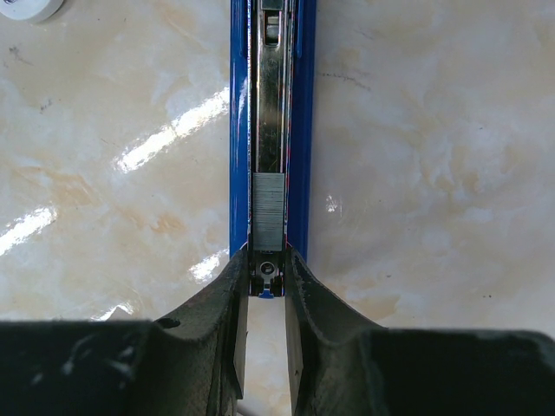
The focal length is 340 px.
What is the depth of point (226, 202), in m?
0.158
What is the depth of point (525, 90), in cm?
14.0
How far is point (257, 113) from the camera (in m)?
0.122
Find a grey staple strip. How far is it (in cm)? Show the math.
Position in the image: (269, 208)
Endpoints: (267, 251), (269, 173)
Apparent size = √((269 - 267)² + (251 - 173)²) = 78 px
Physical size ≈ 3.2 cm
Distance = focal length × physical size / apparent size = 340 × 3.2 / 78 = 13.9 cm
